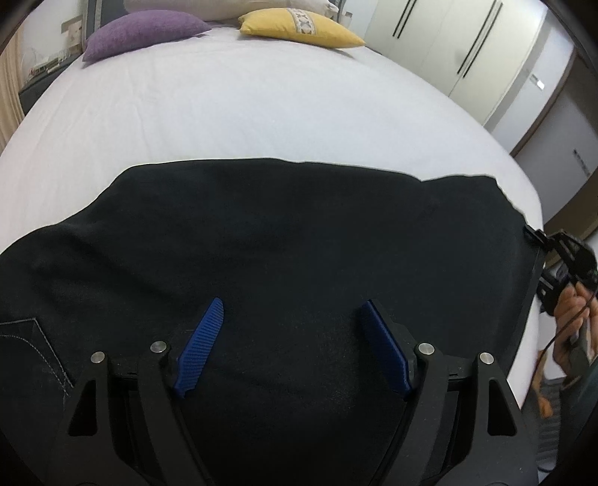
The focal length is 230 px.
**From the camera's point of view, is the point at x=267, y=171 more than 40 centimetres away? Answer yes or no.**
No.

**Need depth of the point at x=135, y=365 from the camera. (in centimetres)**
It's 5.7 centimetres away.

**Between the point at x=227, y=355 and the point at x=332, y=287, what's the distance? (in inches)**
Somewhere around 2.5 inches.

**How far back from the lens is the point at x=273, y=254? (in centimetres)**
It's 12.8 centimetres away.

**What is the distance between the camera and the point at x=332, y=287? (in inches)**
Roughly 4.8 inches from the viewpoint.

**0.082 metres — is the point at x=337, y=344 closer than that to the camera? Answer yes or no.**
No.

